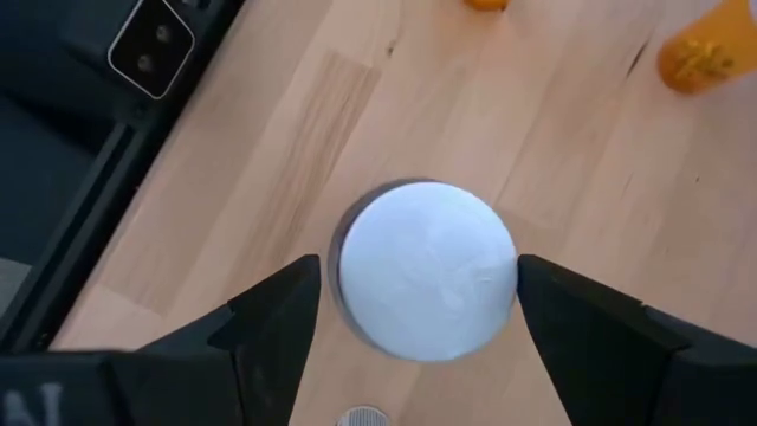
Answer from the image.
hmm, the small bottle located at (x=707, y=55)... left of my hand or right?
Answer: right
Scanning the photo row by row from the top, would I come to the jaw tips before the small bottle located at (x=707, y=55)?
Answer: no
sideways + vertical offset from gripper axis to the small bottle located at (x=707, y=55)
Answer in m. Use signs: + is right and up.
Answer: [0.169, 0.064]
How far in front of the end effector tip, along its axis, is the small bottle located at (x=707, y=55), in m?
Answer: 0.132
